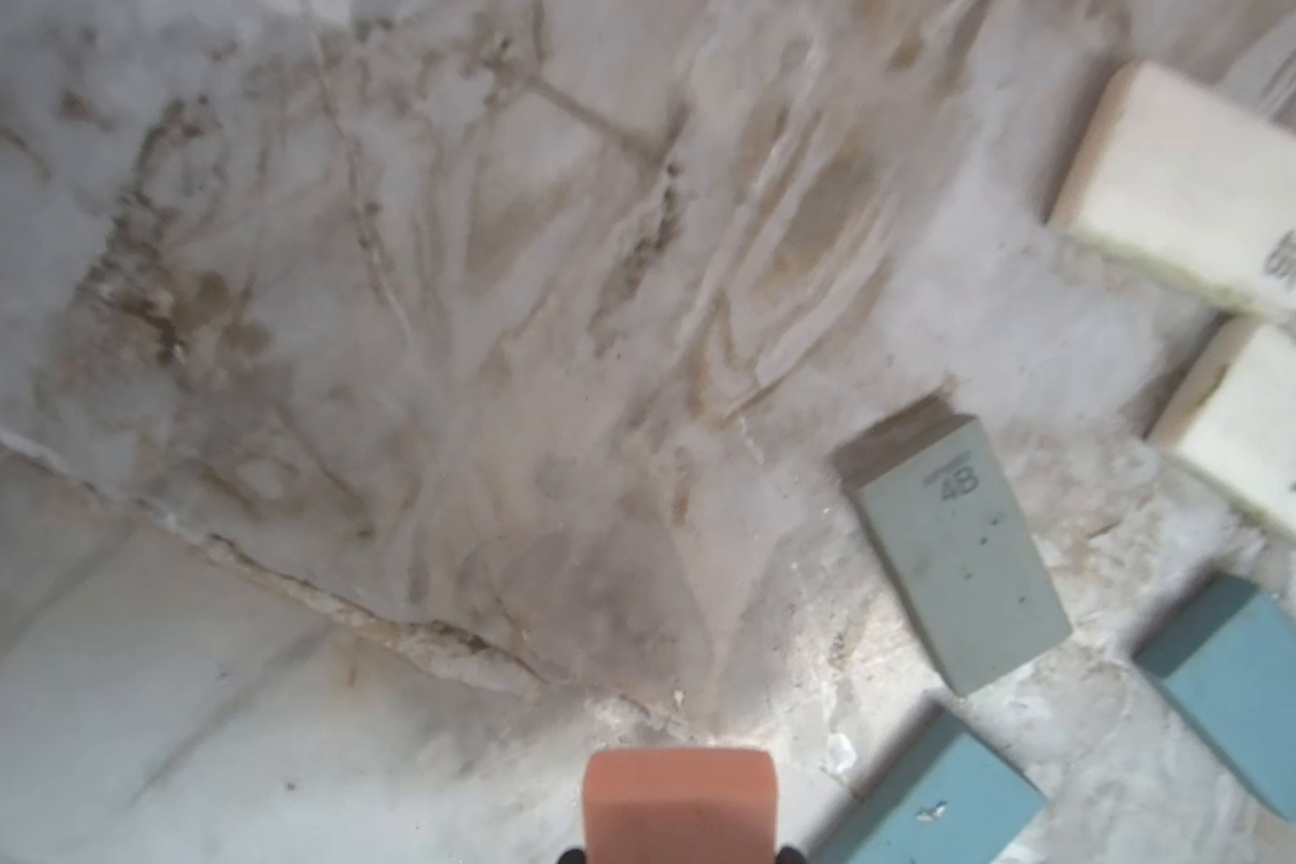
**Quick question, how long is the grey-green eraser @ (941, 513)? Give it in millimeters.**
Looks like 44 mm.

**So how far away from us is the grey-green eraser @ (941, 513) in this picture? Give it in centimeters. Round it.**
I'd estimate 12 cm.

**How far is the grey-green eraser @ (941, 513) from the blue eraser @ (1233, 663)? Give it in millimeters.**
Approximately 64 mm.

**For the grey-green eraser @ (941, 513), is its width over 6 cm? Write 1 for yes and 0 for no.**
0

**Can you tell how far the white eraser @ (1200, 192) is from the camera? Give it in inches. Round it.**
The camera is 4 in from the white eraser @ (1200, 192).

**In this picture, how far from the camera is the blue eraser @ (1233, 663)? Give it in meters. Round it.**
It's about 0.12 m away.

